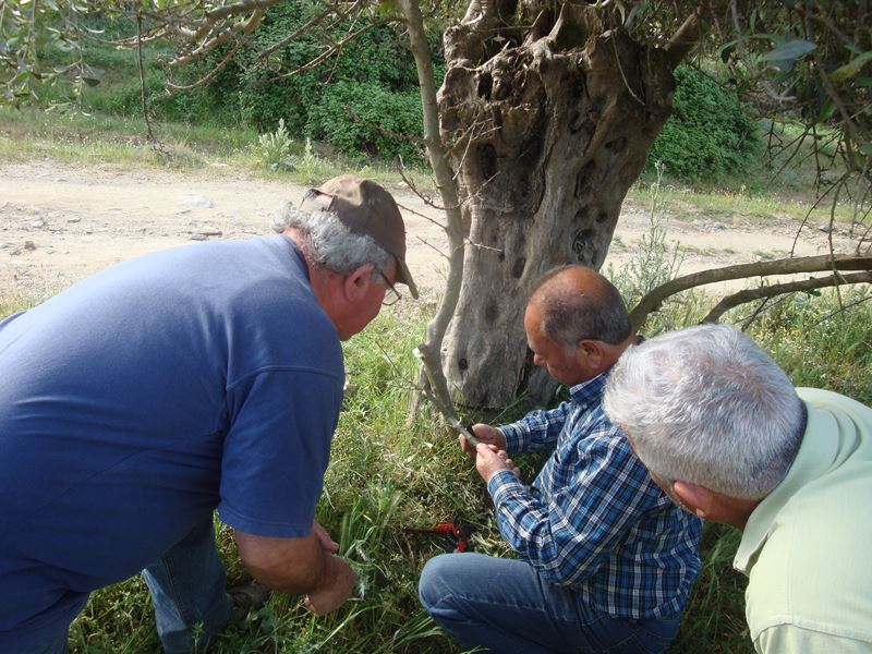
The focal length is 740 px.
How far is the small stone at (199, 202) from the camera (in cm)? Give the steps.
Opposite edges: (184, 199), (214, 203)
Real size ≈ 34.2 cm
Size in the image = √((214 − 184)² + (203 − 199)²) = 30 px
Depth = focal length × real size ÷ size in the image = 740 × 34.2 ÷ 30 = 843.6 cm
